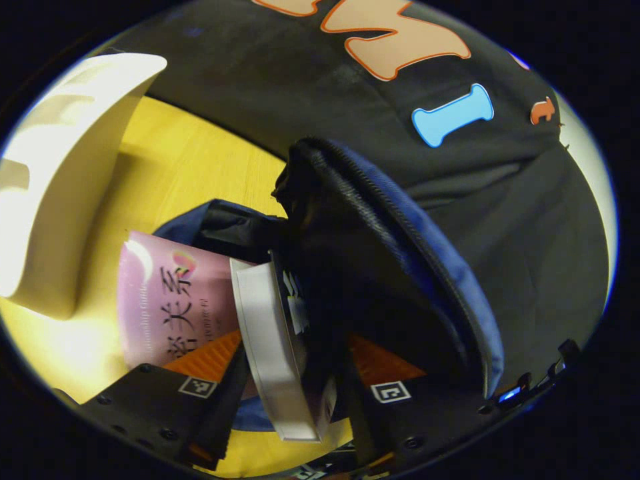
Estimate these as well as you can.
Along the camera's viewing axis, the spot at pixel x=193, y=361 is 3 inches out.
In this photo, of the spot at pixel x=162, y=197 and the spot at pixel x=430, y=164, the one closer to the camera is the spot at pixel x=162, y=197.
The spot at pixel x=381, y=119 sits 16 inches from the camera.
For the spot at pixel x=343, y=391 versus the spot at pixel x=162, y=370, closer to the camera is the spot at pixel x=162, y=370.
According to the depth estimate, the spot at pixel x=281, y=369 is 4 inches from the camera.
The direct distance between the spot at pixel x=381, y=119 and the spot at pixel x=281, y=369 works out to 21 inches.
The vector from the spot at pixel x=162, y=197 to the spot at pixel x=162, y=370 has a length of 11 inches.
